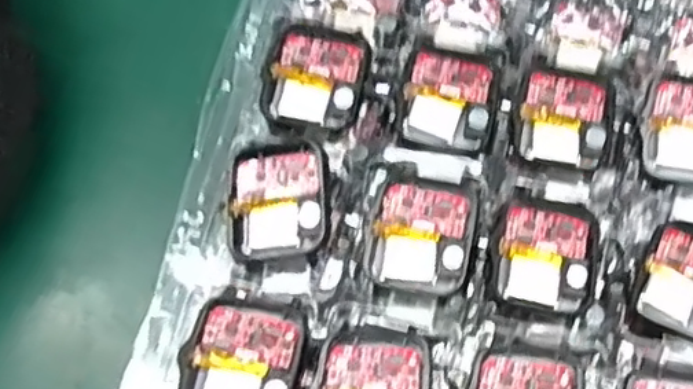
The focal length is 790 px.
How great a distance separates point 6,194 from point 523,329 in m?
0.228

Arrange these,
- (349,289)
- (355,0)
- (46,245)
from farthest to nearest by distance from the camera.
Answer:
(46,245), (355,0), (349,289)

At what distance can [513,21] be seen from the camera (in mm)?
318

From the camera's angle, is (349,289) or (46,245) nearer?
(349,289)

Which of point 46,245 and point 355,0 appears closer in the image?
point 355,0

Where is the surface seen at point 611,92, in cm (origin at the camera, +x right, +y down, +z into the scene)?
(10.4, -4.0, 29.3)

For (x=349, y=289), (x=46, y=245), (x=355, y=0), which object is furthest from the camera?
(x=46, y=245)

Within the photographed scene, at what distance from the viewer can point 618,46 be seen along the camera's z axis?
1.007ft

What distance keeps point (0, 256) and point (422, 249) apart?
0.642 feet

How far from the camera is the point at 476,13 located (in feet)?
1.038

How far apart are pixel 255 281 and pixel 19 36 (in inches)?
6.41

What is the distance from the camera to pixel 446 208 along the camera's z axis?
0.285m

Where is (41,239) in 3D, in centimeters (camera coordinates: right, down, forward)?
(-13.1, 2.0, 38.5)

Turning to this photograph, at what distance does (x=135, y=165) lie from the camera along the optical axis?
1.351 feet

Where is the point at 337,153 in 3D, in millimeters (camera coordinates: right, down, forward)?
(-1, -16, 306)

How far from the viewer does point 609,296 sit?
27.4cm

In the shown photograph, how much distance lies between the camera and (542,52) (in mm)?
311

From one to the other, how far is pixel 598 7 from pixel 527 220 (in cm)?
10.0

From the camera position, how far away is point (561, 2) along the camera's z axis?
12.36 inches

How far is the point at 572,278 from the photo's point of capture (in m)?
0.268

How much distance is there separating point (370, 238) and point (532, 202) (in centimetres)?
6.0

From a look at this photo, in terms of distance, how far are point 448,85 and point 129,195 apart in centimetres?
18.3
